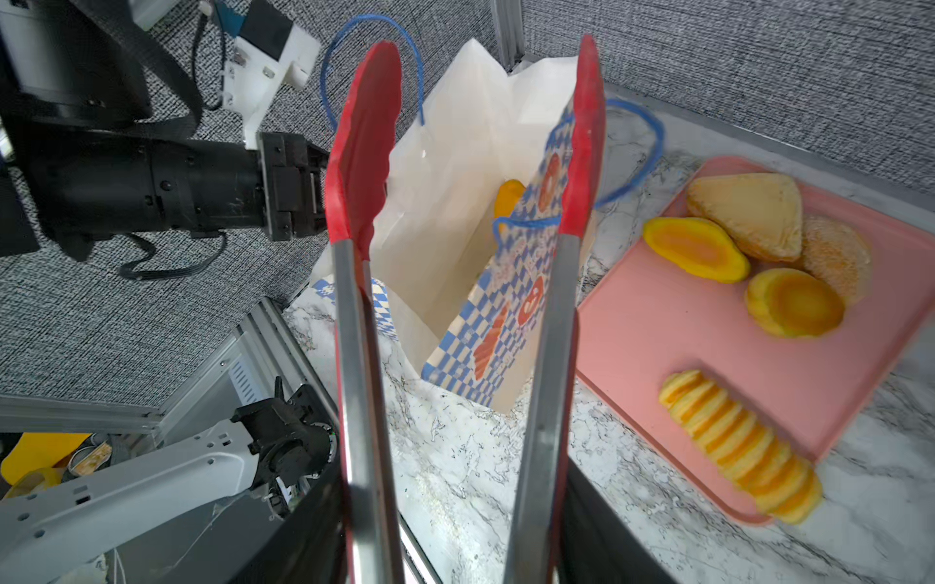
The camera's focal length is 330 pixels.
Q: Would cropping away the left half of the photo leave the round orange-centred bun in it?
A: yes
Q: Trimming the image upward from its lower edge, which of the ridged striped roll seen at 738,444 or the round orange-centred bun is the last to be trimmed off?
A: the round orange-centred bun
